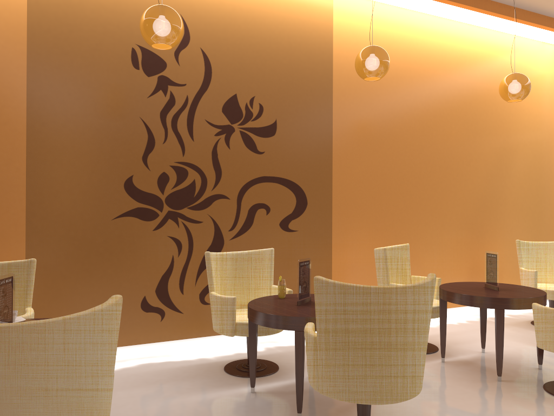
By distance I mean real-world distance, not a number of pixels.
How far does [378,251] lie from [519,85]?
2.16m

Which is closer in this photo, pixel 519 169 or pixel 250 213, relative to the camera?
pixel 250 213

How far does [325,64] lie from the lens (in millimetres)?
5437

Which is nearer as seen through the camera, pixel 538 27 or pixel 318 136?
pixel 318 136

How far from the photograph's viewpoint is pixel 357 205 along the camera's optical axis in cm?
563

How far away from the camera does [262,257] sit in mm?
4517

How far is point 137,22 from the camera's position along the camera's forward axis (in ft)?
14.8

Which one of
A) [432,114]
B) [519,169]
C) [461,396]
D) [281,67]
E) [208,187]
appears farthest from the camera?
[519,169]

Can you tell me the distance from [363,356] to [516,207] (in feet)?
17.4

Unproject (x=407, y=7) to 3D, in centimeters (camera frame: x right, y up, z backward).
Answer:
(160, 247, -592)

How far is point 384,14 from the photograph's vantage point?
5806mm

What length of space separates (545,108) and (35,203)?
6.91 m

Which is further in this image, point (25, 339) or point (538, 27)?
point (538, 27)

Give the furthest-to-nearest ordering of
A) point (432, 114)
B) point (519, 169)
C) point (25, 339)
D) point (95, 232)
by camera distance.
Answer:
1. point (519, 169)
2. point (432, 114)
3. point (95, 232)
4. point (25, 339)

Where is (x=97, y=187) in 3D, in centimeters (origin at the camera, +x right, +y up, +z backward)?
(-163, 19, -436)

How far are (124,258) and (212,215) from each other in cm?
94

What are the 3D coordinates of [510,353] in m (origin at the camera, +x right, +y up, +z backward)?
(2.26, -1.41, -4.64)

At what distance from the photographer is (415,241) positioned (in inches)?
237

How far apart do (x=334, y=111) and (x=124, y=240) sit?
2.71 m

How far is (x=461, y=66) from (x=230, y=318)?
15.3 feet

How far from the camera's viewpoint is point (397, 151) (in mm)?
5893

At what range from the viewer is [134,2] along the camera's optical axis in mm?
4508

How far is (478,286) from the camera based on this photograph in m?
4.41
